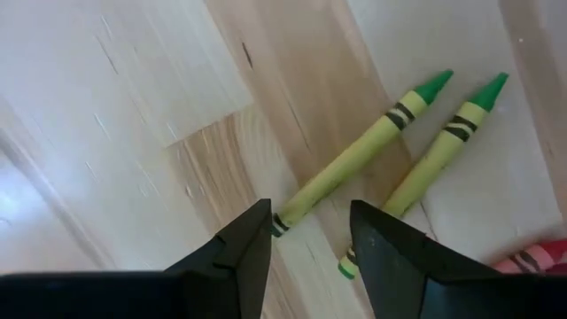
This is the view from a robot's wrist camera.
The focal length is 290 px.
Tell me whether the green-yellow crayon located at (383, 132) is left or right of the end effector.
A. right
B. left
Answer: A.
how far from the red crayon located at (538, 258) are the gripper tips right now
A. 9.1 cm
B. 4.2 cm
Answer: A.
